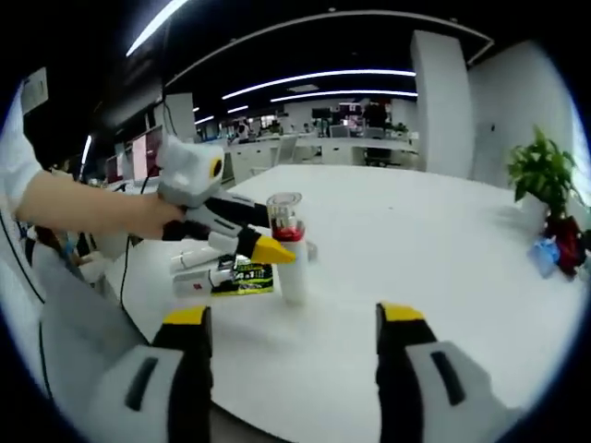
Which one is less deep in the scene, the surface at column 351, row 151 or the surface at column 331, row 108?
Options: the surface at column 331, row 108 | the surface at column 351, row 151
the surface at column 351, row 151
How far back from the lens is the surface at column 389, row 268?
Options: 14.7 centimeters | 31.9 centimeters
31.9 centimeters
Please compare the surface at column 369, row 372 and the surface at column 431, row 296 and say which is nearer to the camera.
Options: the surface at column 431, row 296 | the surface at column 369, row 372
the surface at column 369, row 372
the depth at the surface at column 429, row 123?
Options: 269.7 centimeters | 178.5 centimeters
178.5 centimeters
